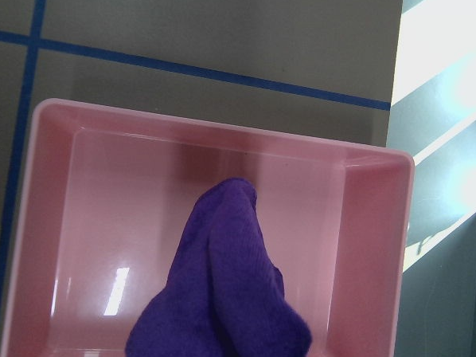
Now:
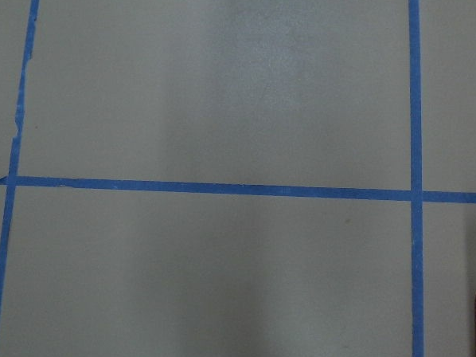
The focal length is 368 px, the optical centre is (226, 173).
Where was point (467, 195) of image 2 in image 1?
[70, 43]
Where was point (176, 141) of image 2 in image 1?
out of view
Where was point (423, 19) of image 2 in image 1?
out of view
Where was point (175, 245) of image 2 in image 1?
out of view
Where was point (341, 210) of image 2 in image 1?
out of view
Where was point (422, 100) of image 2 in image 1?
out of view
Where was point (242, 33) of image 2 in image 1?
out of view
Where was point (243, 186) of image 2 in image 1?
out of view
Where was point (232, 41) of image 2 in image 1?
out of view
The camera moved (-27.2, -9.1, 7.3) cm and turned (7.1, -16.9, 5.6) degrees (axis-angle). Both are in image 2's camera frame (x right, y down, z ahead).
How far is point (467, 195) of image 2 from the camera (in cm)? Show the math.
Same point in image 1: (70, 43)
Lens distortion: small
Without the rotation = (70, 43) rotated by (-7.1, 16.9, -5.6) degrees = (181, 109)
Disparity in x = 181 - 467 = -286 px
Pixels from centre = 181 - 226 = -45 px
Depth = (focal length * move right - pixels from centre * move ahead) / disparity = (368 * (-27.2) - (-45) * 7.3) / (-286) = (-10009.6 - (-328.5)) / (-286) = -9681.1 / (-286) = 33.9 cm
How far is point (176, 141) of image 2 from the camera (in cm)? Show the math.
Same point in image 1: out of view, so can't triangulate
Depth: about 37.1 cm
